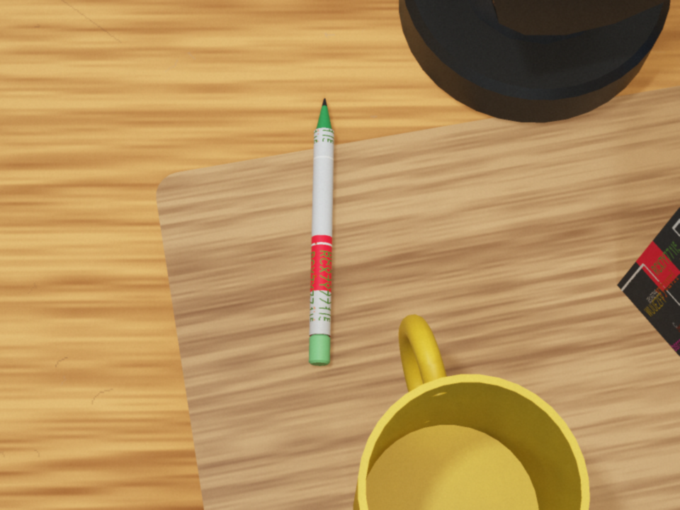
### Depth reading at the pen at pixel 321,241?
A: 59 centimetres
B: 13 centimetres
C: 28 centimetres
A

### I'd like the distance from the camera to the mug at pixel 467,443.
A: 31 centimetres
B: 57 centimetres
B

### distance camera the spot at 460,419
A: 56 centimetres
B: 176 centimetres
C: 120 centimetres
D: 82 centimetres
A

### Camera distance of the spot at 262,144?
A: 103 centimetres
B: 22 centimetres
C: 62 centimetres
D: 37 centimetres
C

### need distance the pen at pixel 321,241 to the mug at pixel 467,443
A: 12 centimetres
B: 22 centimetres
A

### Please report the distance between the lens and the spot at 321,193.
A: 15 centimetres
B: 30 centimetres
C: 118 centimetres
D: 60 centimetres
D

